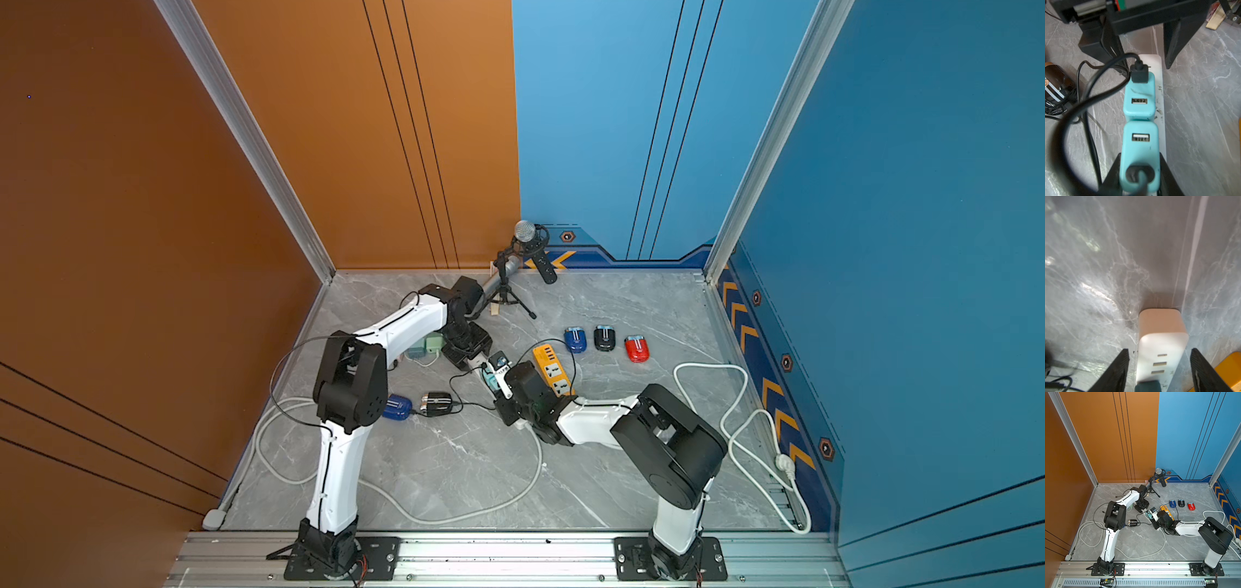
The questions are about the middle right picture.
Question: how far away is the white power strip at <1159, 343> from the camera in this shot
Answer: 8.2 cm.

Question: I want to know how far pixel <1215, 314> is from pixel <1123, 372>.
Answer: 9.9 cm.

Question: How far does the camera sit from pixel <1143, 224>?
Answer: 6.5 cm.

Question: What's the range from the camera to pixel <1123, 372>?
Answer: 7.1 cm.

